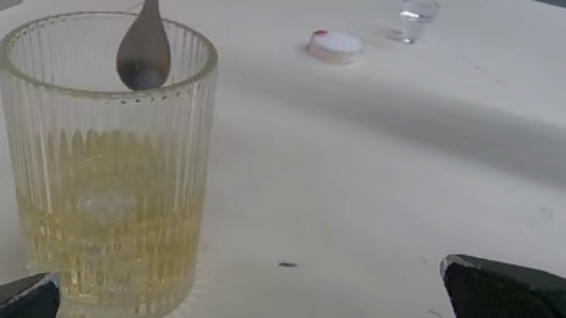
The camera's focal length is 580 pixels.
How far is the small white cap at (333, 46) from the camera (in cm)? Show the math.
True size: about 4.0 cm
Endpoints: (308, 46), (361, 46)
Apparent size = 361 - 308 = 53 px
Depth = focal length * true size / apparent size = 580 * 4.0 / 53 = 43.8 cm
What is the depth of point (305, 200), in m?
0.288
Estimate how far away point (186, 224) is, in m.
0.206
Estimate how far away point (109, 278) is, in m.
0.195
